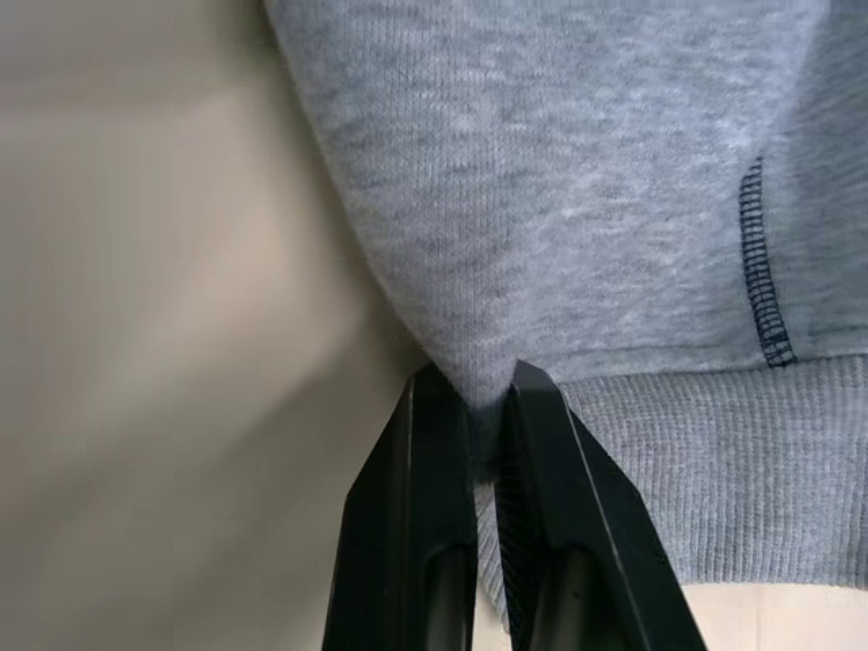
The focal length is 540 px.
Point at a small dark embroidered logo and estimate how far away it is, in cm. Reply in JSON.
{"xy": [776, 345], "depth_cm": 10.9}
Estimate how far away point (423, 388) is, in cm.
7.0
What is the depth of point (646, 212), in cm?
9.5
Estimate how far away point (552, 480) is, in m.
0.064
